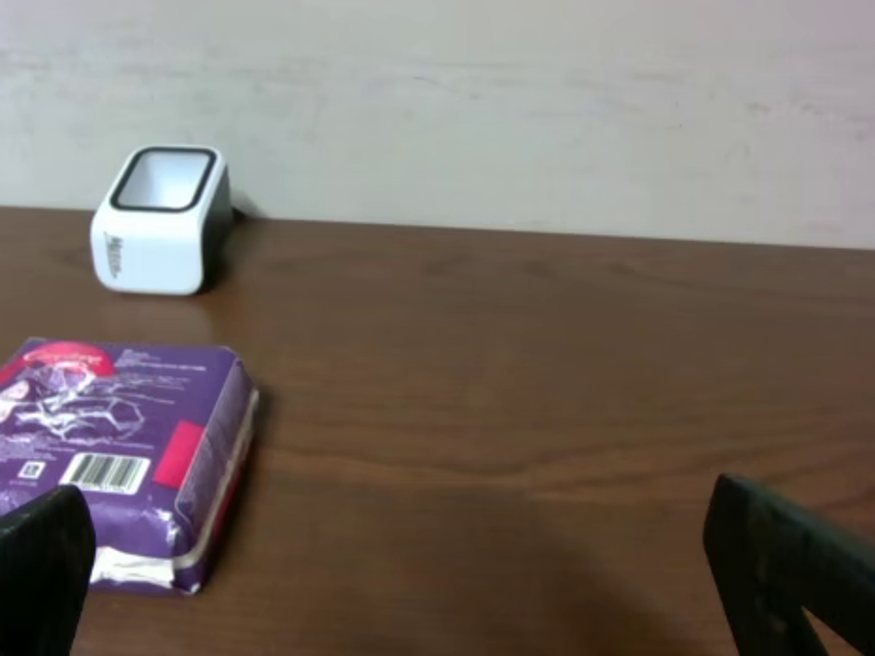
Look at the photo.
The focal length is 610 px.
Say whether the arm needs to shift left or right to align with the purple pack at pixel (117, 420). Answer in a sentence. Answer: For alignment with the purple pack, the direction of travel is left.
Which way must you shift to be aligned with the barcode at pixel (107, 474): left or right? Answer in a sentence. Answer: The lateral correction needed for the barcode at pixel (107, 474) is to the left.
